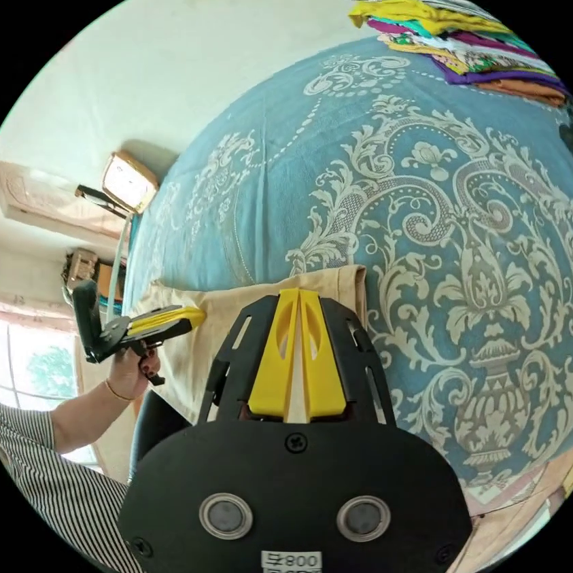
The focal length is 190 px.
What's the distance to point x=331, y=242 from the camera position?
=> Point x=331, y=242 sits about 18.5 centimeters away.
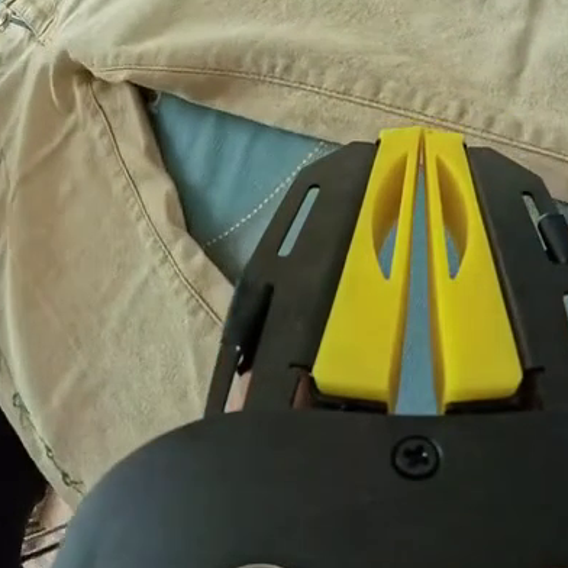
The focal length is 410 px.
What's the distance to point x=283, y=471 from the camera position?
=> Point x=283, y=471 sits about 5.6 centimeters away.
